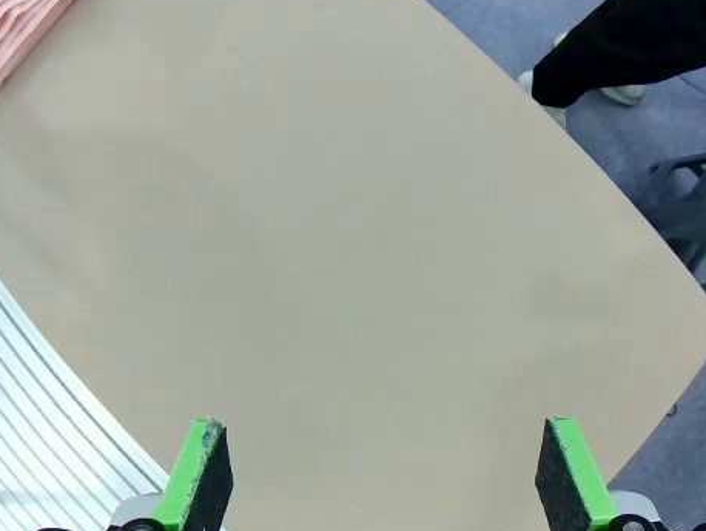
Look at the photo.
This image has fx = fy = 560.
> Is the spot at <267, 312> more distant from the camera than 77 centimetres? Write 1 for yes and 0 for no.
0
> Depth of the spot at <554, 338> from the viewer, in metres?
0.598 metres.
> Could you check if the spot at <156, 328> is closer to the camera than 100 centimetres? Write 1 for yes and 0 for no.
1
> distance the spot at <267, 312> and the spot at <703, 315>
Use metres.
0.533 metres.
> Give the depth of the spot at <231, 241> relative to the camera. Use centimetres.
59.8 centimetres.
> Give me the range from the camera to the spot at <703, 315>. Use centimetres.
60.4 centimetres.
